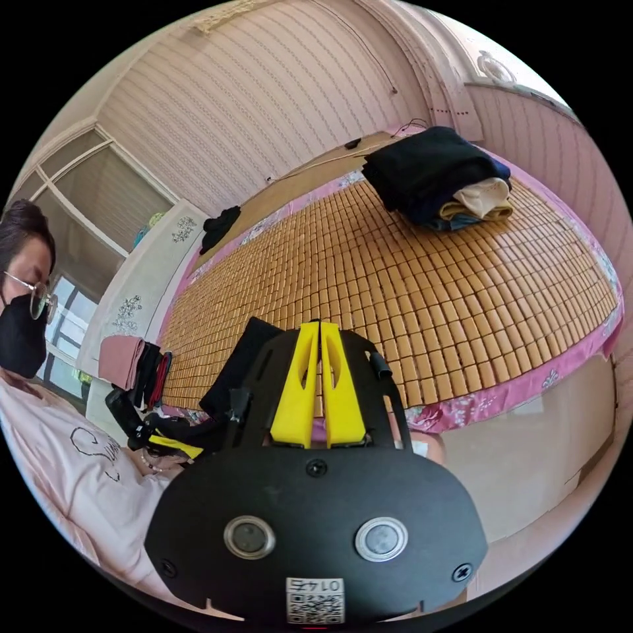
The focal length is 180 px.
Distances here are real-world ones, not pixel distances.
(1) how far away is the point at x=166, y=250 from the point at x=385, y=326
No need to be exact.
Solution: about 1685 millimeters
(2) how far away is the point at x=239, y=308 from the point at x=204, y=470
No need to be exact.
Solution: about 587 millimeters
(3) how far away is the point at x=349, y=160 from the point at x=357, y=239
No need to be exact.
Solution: about 784 millimeters
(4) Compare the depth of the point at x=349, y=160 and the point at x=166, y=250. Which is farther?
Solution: the point at x=166, y=250
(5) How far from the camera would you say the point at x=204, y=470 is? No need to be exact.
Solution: about 40 millimeters
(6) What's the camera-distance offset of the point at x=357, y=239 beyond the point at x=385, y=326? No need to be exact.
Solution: about 142 millimeters
